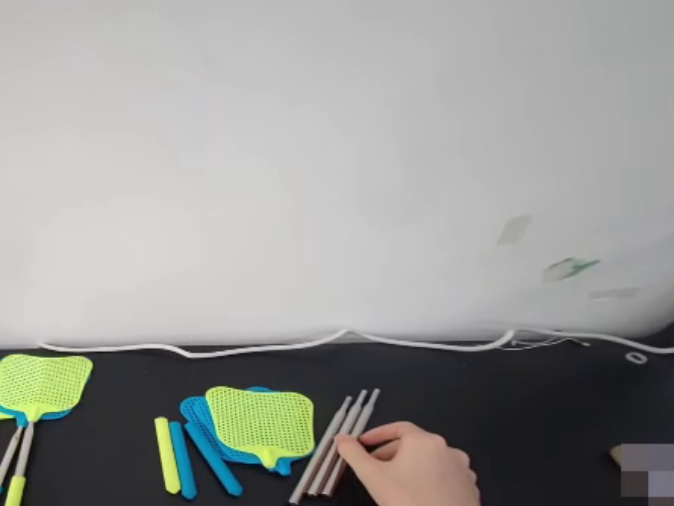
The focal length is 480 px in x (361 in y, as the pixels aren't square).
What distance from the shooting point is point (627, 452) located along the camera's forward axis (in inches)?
21.71

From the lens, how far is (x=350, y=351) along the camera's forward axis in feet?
2.092

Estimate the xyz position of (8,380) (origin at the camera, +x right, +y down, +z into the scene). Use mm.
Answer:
(-322, 172, 418)

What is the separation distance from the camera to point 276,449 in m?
0.441

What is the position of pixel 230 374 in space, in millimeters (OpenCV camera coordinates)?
(-102, 177, 543)

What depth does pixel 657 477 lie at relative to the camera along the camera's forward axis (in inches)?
21.03

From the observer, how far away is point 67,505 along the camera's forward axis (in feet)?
1.063

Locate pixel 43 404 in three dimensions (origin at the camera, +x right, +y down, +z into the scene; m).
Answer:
(-0.270, 0.196, 0.406)

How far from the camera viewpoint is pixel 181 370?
0.520 metres

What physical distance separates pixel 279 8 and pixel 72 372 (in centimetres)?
47.3

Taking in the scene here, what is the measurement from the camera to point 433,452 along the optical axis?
0.418m

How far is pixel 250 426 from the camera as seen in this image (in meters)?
0.457

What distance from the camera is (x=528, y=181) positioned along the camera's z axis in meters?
0.616
